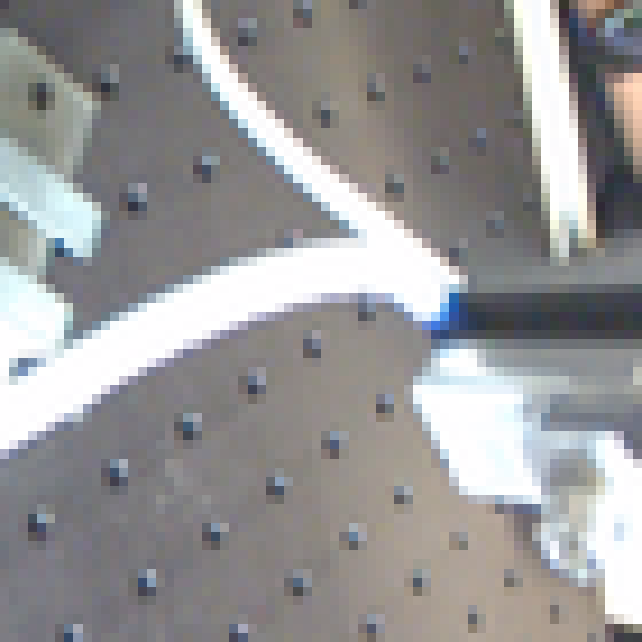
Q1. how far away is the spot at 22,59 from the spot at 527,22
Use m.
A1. 0.223 m

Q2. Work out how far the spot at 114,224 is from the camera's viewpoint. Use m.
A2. 0.246 m

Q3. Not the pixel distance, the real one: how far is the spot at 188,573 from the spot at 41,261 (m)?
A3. 0.077 m

